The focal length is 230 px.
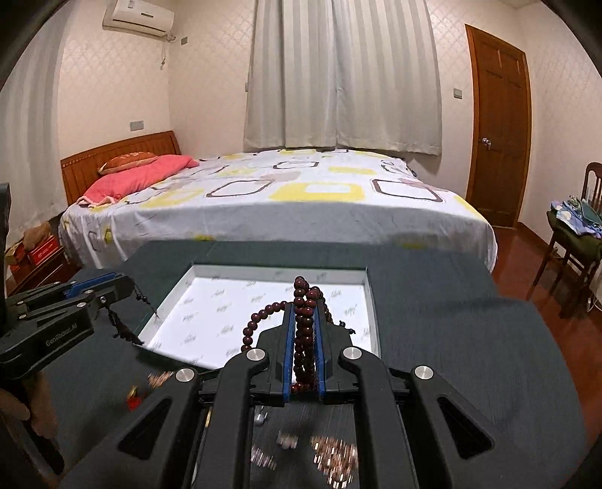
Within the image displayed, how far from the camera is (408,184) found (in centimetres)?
74.1

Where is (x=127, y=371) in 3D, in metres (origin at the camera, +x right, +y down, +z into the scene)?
(-0.256, 0.172, 0.227)

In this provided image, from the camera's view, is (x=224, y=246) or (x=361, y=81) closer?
(x=224, y=246)

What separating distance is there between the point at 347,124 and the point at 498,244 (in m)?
1.67

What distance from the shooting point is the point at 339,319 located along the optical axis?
1.051ft

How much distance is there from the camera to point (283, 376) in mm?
68

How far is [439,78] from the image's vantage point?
4.077 feet

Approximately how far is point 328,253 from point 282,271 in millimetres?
156

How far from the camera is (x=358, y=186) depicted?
689 millimetres

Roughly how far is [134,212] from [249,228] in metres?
0.50

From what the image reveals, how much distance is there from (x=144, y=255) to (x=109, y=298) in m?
0.52

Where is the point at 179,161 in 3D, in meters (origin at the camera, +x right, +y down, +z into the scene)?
(-0.920, -0.672, 1.424)

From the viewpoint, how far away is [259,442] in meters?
0.17

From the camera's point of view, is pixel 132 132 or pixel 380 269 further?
pixel 132 132

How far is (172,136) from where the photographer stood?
1865 millimetres

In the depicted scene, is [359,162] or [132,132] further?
[132,132]

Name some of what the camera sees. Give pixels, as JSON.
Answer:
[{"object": "door", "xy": [497, 124]}, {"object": "tassel", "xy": [124, 327]}]

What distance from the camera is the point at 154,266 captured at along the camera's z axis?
477 mm
